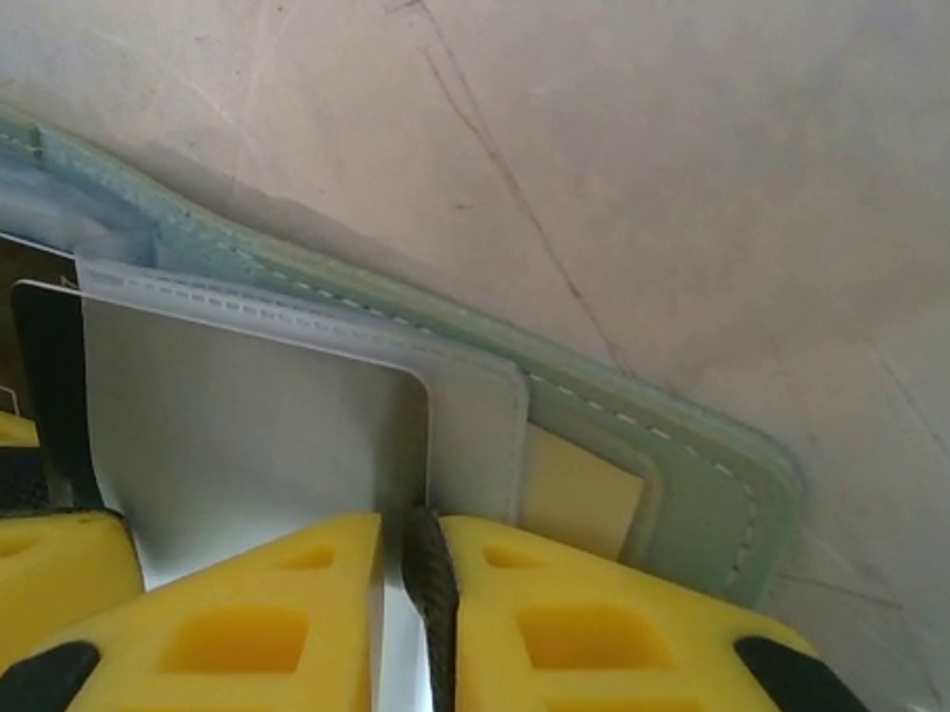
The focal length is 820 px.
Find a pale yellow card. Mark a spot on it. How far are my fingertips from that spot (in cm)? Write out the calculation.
Where the fingertips would meet: at (412, 554), depth: about 9.3 cm
Pale yellow card: at (577, 489), depth: about 8.0 cm
Forward = object depth - fingertip depth = 8.0 - 9.3 = -1.3 cm
Right of the fingertips: about 1.6 cm
Down from the fingertips: about -1.1 cm
Straight-line distance = sqrt(forward^2 + right^2 + down^2) = sqrt((-1.3)^2 + 1.6^2 + (-1.1)^2) = 2.3 cm
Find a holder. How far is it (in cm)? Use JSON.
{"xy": [673, 462], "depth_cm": 7.4}
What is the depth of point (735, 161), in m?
0.062
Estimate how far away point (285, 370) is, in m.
0.094
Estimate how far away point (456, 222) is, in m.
0.079
